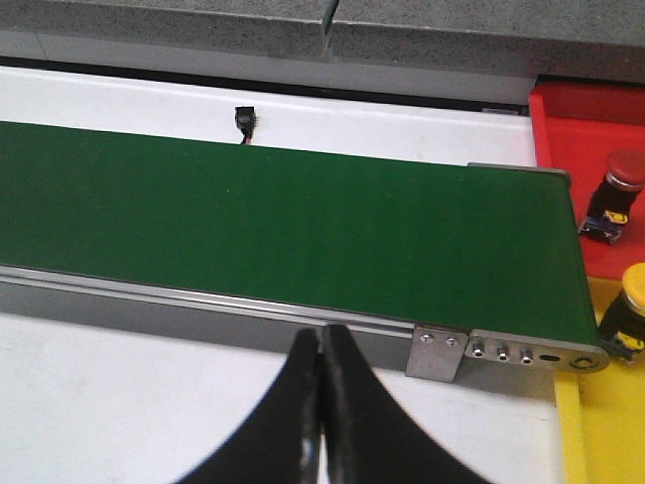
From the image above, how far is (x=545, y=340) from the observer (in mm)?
297

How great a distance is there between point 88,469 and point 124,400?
47 mm

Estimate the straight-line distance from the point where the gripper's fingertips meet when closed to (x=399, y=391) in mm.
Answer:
254

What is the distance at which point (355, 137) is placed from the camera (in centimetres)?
52.8

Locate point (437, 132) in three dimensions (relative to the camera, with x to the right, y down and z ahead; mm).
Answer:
(126, -104, 529)

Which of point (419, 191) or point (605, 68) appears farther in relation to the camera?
point (605, 68)

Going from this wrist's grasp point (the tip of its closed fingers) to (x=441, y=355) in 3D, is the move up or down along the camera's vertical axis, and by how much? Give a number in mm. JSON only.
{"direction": "down", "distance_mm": 50}

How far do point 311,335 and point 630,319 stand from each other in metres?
0.300

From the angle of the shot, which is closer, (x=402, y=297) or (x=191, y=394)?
(x=402, y=297)

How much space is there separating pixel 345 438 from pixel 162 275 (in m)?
0.287

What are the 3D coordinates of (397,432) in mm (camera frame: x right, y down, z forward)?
(11, 29, 71)

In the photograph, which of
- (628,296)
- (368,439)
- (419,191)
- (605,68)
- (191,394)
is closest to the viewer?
(368,439)

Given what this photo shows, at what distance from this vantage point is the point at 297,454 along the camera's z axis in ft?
0.217

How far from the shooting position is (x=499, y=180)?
384 mm

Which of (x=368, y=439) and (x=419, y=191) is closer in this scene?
(x=368, y=439)

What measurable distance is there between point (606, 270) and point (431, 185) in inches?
5.72

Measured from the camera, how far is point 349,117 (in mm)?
550

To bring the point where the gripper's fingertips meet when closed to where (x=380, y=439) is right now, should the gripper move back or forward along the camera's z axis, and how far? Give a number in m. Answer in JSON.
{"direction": "back", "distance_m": 0.047}

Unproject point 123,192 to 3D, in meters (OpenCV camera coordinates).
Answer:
(-0.153, -0.030, 0.389)

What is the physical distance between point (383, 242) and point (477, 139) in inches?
9.16

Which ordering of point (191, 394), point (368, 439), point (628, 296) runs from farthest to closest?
point (191, 394) → point (628, 296) → point (368, 439)

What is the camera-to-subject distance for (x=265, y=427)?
0.242 feet

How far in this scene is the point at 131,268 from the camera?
341 mm

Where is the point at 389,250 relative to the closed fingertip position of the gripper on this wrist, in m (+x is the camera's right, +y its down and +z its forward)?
(0.046, -0.018, 0.229)

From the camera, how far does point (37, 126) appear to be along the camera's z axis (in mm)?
446

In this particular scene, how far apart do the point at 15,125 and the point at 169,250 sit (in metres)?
0.221

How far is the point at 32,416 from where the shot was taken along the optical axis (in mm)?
349
